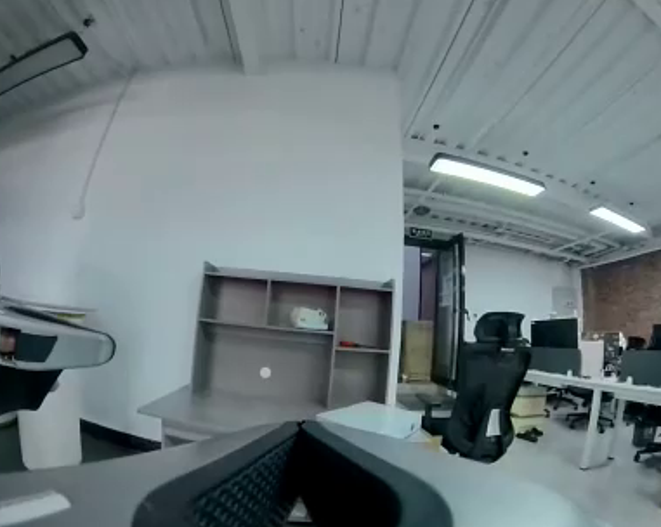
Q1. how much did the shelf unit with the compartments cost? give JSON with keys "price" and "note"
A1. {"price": null, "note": "can't tell the price from a photo"}

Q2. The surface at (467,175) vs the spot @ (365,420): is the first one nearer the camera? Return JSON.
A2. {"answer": false}

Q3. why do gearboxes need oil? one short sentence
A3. Oil reduces friction and wear between the gear teeth and helps carry heat away.

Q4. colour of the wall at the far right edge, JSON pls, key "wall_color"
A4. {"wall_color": "reddish brown"}

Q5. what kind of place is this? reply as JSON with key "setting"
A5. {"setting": "office"}

